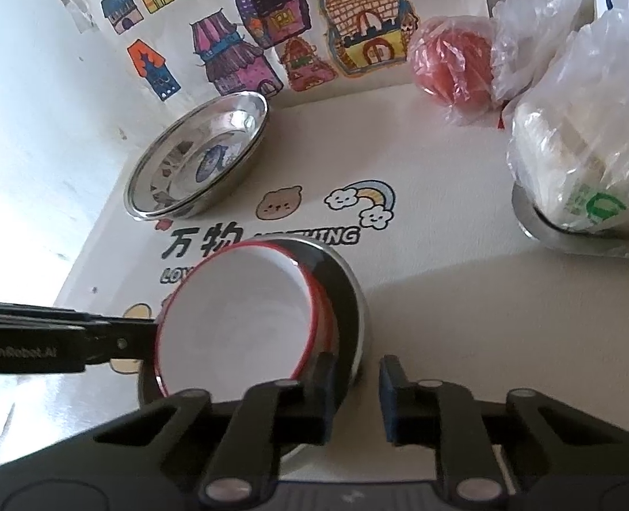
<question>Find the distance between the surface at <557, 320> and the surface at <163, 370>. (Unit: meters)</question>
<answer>Best guess: 0.201 m.</answer>
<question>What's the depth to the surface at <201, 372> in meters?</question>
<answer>Approximately 0.193 m.</answer>
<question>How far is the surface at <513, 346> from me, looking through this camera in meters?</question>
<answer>I'd estimate 0.205 m.</answer>
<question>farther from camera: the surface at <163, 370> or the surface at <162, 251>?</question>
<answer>That would be the surface at <162, 251>.</answer>
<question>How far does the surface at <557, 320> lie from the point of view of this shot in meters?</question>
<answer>The depth is 0.200 m.</answer>
